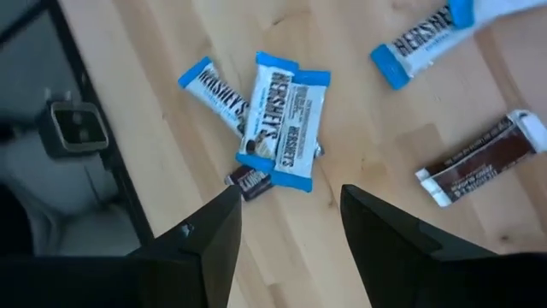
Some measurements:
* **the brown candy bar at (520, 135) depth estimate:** 17.5 cm
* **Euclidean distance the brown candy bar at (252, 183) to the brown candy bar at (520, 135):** 18.7 cm
